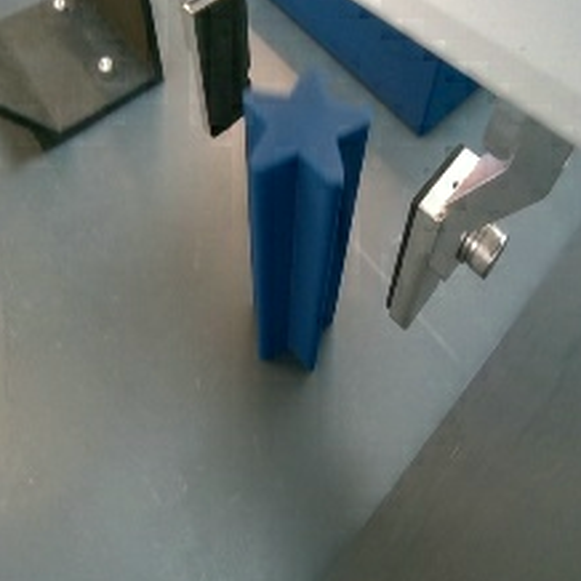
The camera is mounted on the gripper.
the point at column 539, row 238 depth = 248 millimeters
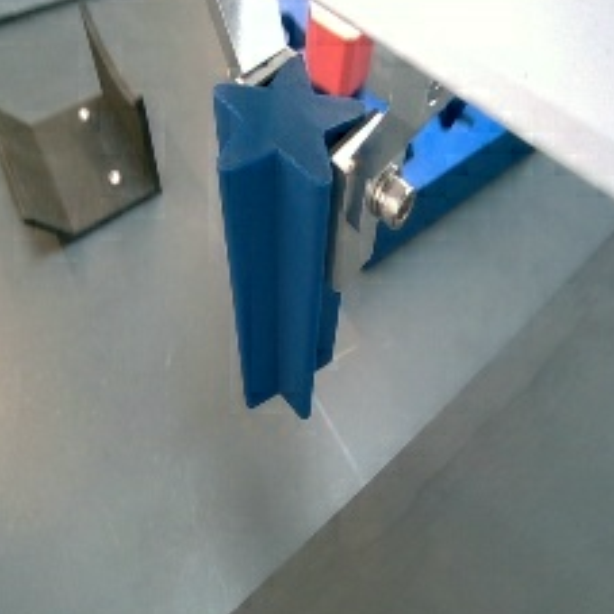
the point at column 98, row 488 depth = 259 millimeters
